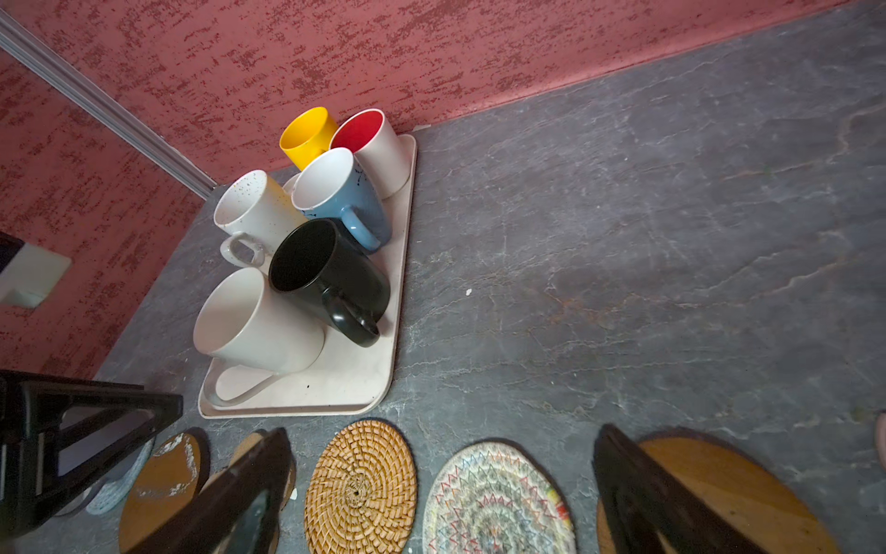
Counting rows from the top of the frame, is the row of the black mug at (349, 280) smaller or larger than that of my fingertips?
Smaller
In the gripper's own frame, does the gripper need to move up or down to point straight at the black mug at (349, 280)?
Down
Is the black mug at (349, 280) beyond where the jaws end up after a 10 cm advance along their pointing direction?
Yes
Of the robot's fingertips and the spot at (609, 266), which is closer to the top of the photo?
The spot at (609, 266)
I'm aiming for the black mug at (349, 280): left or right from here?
left
